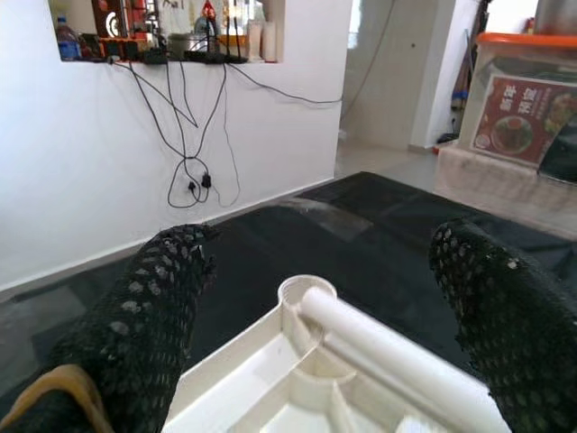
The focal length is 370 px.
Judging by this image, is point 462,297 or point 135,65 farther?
point 135,65

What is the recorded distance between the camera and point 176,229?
0.090m

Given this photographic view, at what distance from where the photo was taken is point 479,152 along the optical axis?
925 mm

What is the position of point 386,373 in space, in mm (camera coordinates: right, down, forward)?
(62, 102, 236)

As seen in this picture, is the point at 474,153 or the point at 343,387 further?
the point at 474,153

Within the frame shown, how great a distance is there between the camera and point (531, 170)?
83.6 cm

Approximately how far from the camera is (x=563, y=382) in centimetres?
5.9

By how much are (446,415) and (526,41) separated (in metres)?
0.891

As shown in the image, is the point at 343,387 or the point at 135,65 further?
the point at 135,65

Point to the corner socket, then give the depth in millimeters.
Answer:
[302,290], 336 millimeters

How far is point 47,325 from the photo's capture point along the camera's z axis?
324 mm

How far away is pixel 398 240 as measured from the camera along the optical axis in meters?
0.491

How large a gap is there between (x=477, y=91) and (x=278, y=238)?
72.8 cm

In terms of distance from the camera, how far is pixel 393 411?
22.5 centimetres

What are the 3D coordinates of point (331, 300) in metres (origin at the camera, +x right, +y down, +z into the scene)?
(0.033, 0.069, 0.296)

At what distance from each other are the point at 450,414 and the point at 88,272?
14.26 inches

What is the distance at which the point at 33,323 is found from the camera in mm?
326
